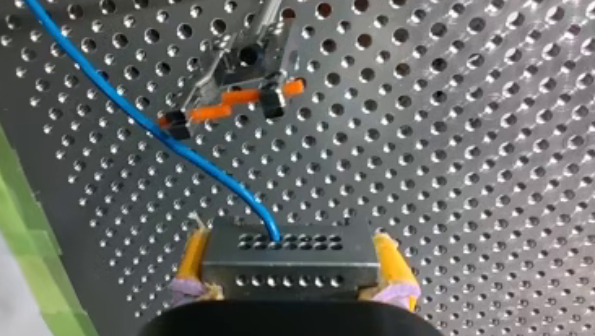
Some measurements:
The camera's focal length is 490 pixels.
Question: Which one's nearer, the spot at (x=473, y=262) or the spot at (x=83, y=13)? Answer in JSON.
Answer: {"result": "spot at (x=83, y=13)"}

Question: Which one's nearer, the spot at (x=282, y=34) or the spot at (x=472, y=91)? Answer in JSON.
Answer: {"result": "spot at (x=282, y=34)"}

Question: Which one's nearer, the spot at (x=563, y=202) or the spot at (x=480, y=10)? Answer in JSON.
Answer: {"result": "spot at (x=480, y=10)"}

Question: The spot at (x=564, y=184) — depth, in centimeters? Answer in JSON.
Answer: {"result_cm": 31.9}

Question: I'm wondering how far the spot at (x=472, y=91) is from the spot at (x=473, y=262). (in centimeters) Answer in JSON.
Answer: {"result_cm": 13.3}

